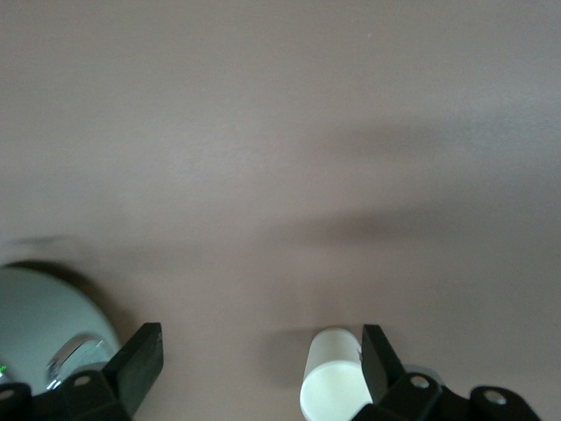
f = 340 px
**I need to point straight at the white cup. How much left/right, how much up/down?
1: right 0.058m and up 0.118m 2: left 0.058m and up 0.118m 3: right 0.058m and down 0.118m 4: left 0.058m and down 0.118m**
3

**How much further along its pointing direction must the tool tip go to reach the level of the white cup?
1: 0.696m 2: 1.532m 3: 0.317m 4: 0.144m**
4

